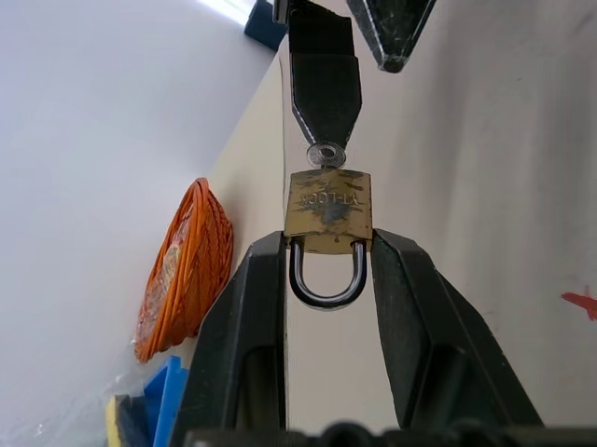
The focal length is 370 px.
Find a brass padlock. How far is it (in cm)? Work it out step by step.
Location: (328, 209)
Opposite edges: (286, 211), (370, 211)
Apparent size = 370 - 286 = 84 px
Real size ≈ 2.2 cm
Depth = focal length * real size / apparent size = 370 * 2.2 / 84 = 9.7 cm
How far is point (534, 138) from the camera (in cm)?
16.7
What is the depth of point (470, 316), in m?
0.065
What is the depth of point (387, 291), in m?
0.087
